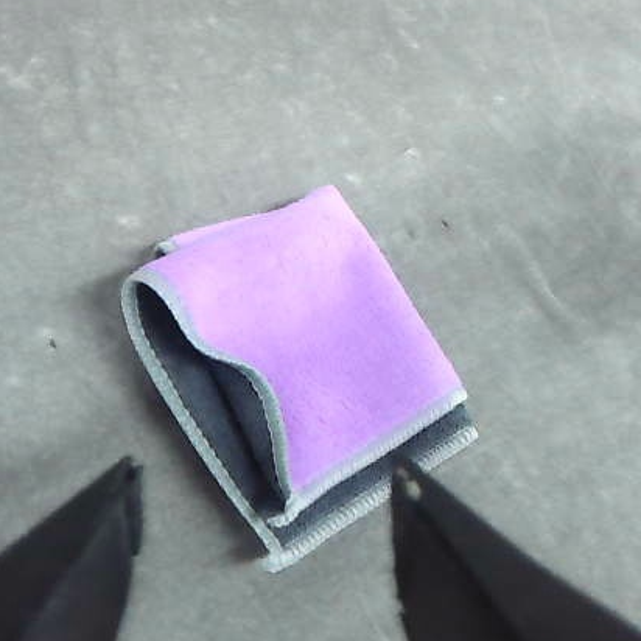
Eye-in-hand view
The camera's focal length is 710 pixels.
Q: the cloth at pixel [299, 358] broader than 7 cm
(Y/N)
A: Y
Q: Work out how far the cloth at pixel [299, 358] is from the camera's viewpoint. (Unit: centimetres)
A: It's 27.8 cm away.
